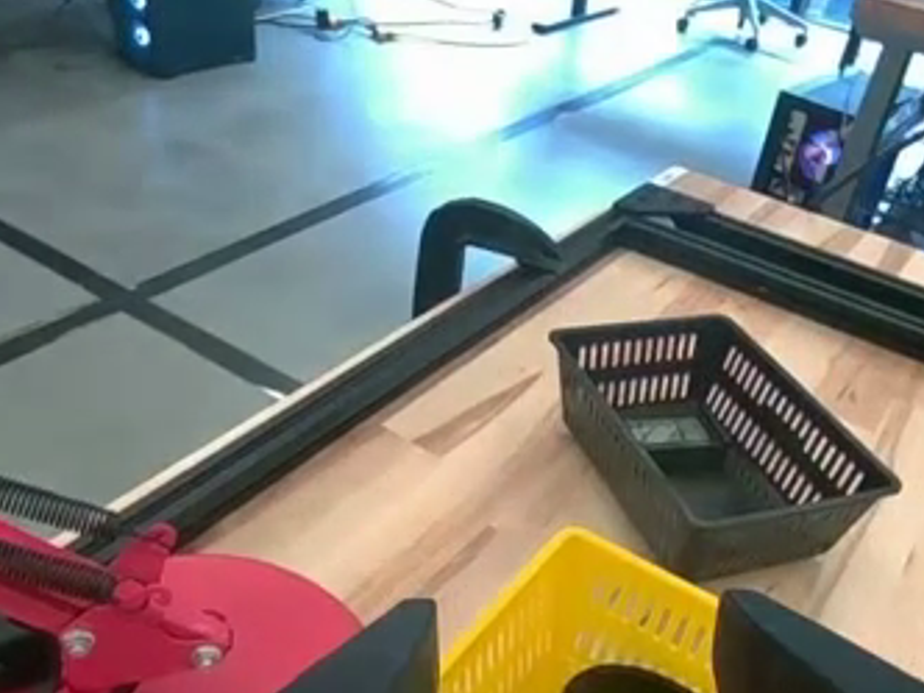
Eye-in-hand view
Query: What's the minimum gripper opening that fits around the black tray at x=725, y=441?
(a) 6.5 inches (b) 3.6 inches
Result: (a)
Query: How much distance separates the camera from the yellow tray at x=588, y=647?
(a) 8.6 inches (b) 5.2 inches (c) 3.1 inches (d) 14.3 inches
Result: (d)
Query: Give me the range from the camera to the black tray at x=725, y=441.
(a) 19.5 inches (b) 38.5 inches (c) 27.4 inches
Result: (a)
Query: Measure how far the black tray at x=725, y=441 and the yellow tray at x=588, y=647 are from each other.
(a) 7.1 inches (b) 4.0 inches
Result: (a)
